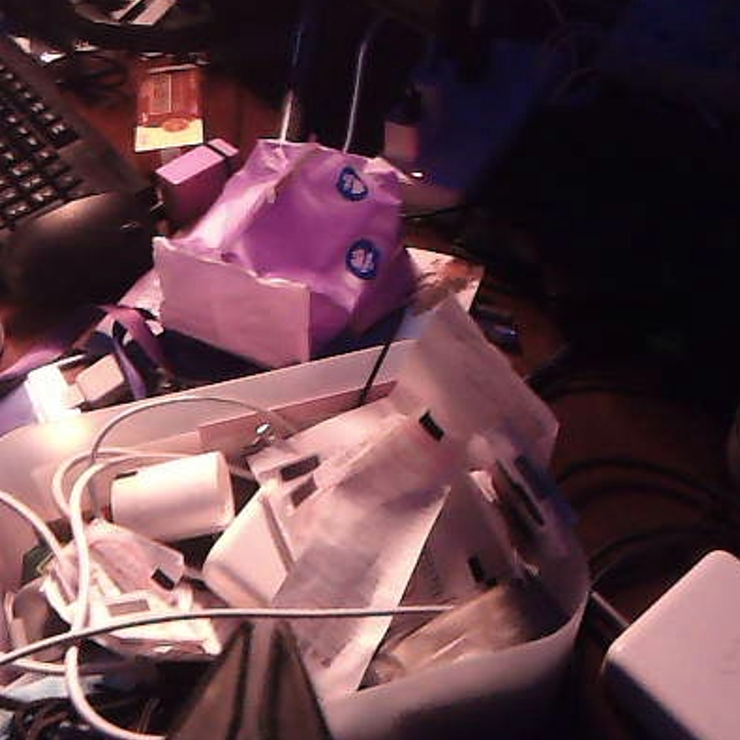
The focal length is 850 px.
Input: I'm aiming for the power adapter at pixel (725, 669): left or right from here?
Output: right
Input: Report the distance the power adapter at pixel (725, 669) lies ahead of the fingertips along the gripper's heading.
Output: approximately 15.3 cm
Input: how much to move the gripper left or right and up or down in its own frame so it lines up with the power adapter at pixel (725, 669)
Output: right 15.6 cm, down 21.6 cm
